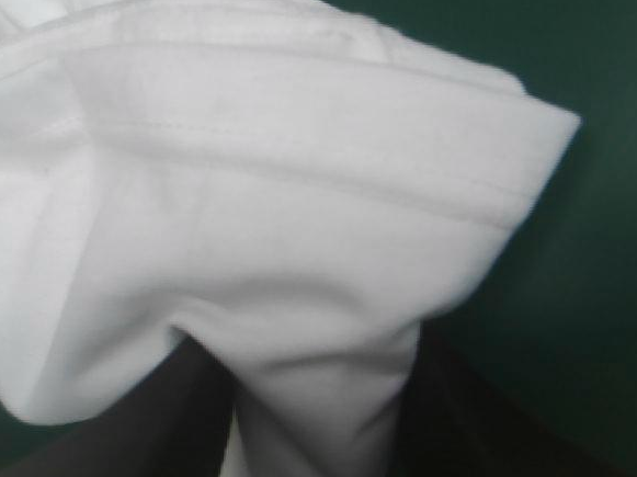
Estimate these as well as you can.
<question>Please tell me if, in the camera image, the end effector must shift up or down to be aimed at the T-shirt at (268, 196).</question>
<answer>It has to go up to point at the T-shirt at (268, 196).</answer>
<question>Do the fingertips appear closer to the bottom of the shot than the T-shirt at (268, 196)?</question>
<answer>Yes.</answer>
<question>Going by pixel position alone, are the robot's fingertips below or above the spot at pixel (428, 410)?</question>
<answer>The robot's fingertips appear above the spot at pixel (428, 410) in the image.</answer>
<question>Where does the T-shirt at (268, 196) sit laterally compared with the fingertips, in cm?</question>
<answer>Around 0.9 centimeters left.</answer>
